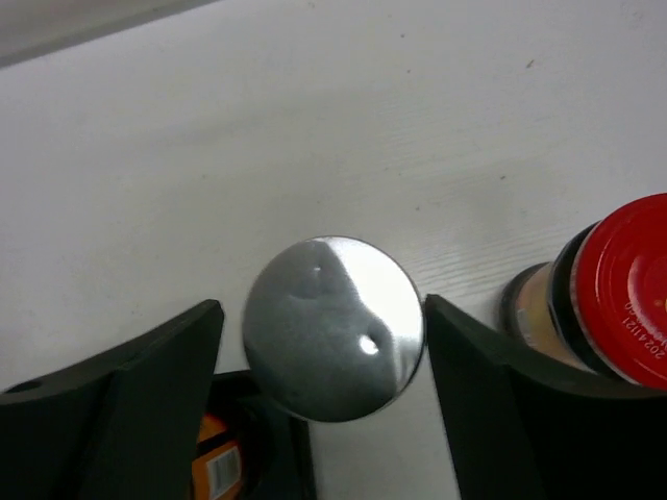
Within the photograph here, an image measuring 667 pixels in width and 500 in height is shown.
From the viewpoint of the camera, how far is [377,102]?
1.002 ft

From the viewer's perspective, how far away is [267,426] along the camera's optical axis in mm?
264

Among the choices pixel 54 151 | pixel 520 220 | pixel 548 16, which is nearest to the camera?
pixel 520 220

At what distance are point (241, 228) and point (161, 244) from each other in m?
0.064

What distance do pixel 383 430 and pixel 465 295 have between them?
0.327 ft

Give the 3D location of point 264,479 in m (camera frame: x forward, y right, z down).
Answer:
(0.257, -0.045, 0.143)

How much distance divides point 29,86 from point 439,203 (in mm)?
376

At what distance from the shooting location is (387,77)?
309mm

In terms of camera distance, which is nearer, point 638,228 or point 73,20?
point 638,228

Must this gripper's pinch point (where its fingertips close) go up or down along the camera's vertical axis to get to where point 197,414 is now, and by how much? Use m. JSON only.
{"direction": "down", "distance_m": 0.029}

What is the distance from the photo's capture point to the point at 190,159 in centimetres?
32.0

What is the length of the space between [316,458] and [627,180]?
0.881 ft

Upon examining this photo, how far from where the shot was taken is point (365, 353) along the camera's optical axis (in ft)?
0.397

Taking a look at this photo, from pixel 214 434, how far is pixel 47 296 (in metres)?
0.200

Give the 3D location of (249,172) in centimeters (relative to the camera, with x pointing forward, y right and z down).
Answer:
(30.9, -6.5, -6.1)

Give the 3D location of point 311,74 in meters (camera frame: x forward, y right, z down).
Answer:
(0.320, -0.019, -0.141)

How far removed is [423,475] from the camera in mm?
244

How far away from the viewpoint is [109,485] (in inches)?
3.02

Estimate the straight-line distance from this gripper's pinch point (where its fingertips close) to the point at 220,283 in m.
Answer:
0.163

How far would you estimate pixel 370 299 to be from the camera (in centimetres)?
12.4

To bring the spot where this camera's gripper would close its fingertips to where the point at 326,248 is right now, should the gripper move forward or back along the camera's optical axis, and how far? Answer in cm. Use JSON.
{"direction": "back", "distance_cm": 1.9}

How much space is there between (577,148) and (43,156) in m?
0.419

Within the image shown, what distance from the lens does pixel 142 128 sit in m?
0.335

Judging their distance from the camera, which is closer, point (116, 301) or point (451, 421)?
point (451, 421)

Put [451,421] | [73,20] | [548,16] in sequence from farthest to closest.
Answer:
[73,20] → [548,16] → [451,421]

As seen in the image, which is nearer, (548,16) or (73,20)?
(548,16)

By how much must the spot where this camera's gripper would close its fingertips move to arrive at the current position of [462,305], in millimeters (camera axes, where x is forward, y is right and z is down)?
(113, 86, 14)
